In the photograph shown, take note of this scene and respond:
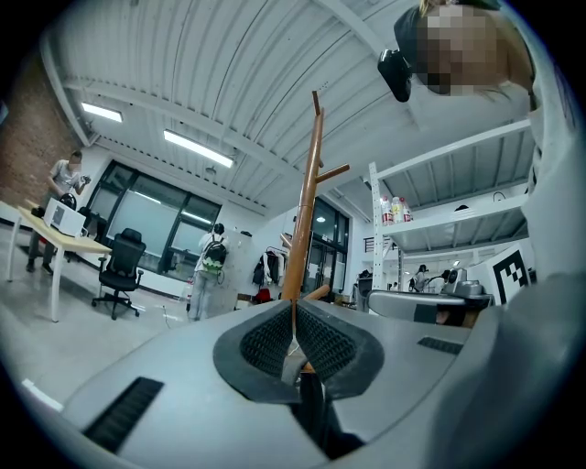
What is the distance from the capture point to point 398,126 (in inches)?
48.88

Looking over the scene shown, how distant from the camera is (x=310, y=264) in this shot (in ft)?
17.619

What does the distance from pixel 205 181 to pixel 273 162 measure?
216.4 centimetres

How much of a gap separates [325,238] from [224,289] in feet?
14.909

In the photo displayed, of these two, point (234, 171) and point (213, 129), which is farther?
point (234, 171)

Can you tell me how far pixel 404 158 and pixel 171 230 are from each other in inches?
197.26

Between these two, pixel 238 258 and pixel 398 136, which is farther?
pixel 238 258

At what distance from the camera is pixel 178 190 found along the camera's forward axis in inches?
118.33

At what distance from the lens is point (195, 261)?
3078 mm

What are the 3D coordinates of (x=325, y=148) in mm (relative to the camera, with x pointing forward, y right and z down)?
(1888, 493, -1299)

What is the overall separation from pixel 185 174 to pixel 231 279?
284.0cm

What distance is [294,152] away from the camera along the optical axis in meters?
2.052

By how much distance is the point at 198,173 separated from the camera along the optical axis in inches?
112.50

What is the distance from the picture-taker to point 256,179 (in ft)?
9.349

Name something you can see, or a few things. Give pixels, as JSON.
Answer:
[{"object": "black strap", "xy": [311, 412]}]

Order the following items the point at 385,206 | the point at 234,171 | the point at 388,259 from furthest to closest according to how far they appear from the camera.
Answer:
the point at 388,259
the point at 234,171
the point at 385,206

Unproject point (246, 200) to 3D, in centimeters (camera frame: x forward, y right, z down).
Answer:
(368.9, -129.3, -94.2)

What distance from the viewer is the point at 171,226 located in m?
2.850
